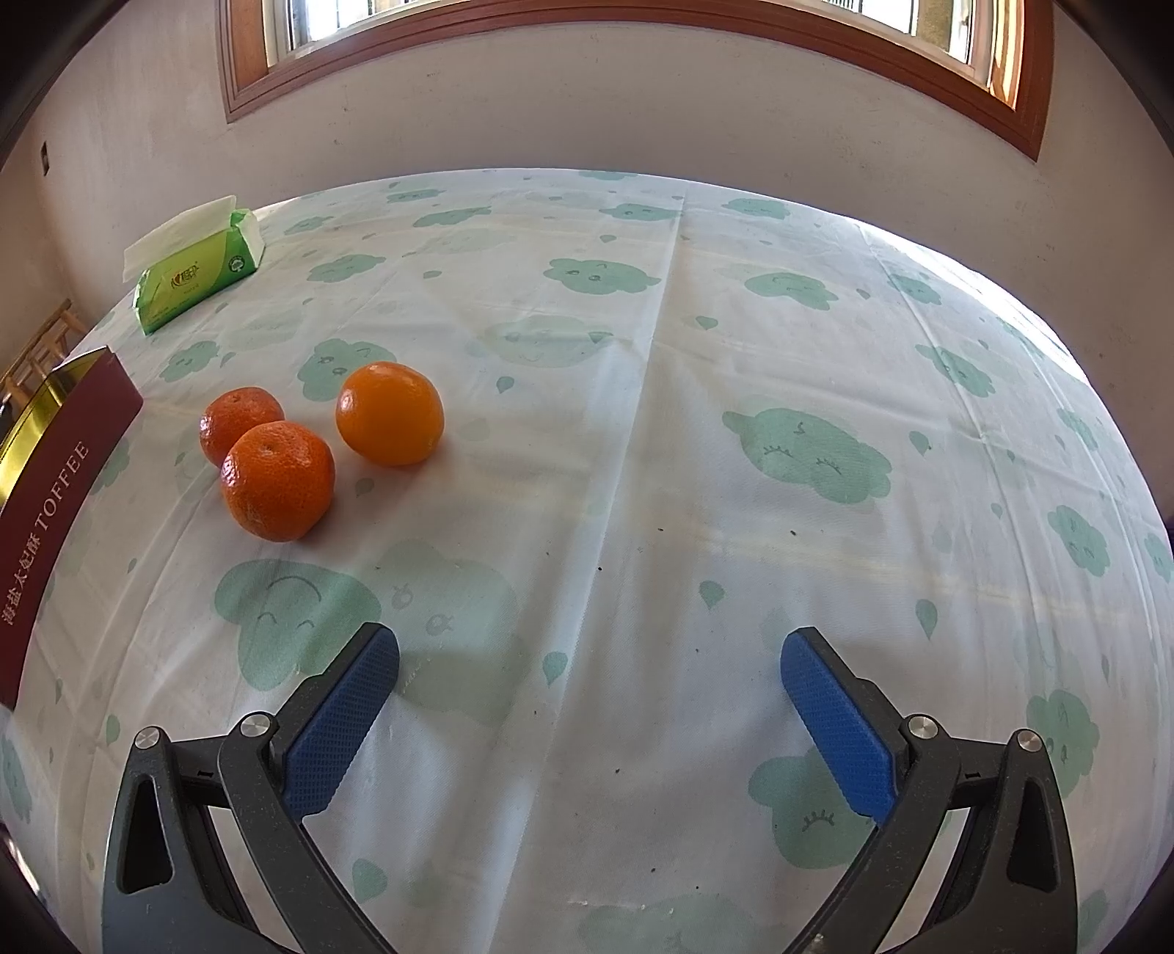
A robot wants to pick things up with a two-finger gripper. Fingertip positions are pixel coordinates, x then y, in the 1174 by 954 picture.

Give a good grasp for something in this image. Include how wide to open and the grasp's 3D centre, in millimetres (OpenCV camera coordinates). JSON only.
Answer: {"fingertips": [[323, 429], [485, 437]], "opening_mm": 68, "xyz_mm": [-68, -23, 149]}

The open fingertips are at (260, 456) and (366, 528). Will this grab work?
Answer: Yes

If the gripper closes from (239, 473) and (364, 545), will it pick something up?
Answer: Yes

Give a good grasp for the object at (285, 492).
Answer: [[217, 500], [389, 509]]

